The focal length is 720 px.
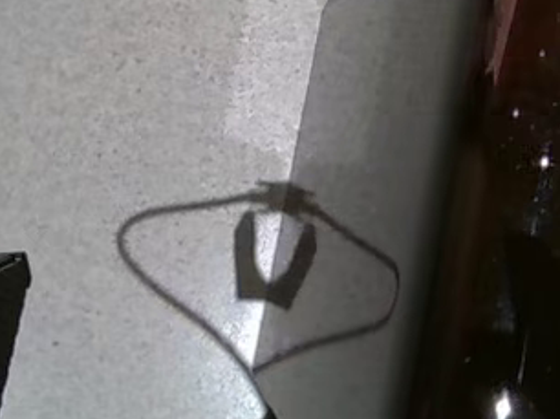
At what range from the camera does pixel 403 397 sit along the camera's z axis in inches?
7.20

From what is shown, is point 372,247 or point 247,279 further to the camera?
point 247,279

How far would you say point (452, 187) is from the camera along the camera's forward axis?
18.1 cm

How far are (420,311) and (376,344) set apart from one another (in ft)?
0.106

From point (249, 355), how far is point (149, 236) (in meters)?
0.118

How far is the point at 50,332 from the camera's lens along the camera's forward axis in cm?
54.4

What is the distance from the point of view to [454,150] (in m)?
0.183

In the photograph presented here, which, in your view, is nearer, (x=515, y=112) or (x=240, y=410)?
(x=515, y=112)

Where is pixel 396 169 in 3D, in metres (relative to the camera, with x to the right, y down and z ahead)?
(0.036, -0.013, 0.226)

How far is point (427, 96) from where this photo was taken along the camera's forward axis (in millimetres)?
208

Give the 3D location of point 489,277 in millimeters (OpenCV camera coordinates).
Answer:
(48, 16, 168)

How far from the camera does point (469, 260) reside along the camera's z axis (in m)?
0.173

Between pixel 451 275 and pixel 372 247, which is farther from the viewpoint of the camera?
pixel 372 247

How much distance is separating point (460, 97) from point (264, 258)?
367 mm

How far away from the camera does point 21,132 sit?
558mm

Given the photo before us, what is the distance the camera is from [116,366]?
1.770 ft

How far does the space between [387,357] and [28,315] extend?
41.6 centimetres

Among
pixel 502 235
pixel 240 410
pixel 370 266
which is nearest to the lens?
pixel 502 235

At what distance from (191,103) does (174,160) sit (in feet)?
0.150

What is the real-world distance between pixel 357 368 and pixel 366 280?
0.030 metres

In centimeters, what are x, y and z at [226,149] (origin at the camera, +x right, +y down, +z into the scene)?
(-4.2, -4.6, 54.9)

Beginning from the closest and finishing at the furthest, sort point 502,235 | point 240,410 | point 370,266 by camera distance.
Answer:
point 502,235
point 370,266
point 240,410

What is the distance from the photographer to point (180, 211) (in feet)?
1.794
